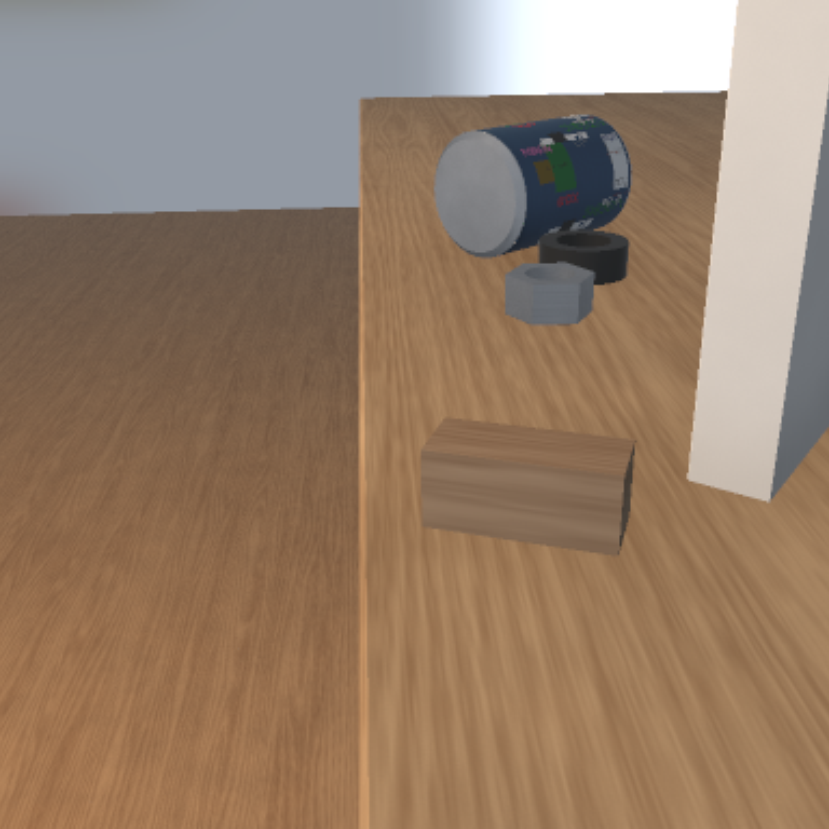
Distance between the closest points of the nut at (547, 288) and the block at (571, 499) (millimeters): 173
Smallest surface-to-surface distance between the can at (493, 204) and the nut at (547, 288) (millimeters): 66
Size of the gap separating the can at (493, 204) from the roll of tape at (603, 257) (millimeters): 9
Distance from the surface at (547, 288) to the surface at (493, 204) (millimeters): 118
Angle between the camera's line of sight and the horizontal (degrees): 24
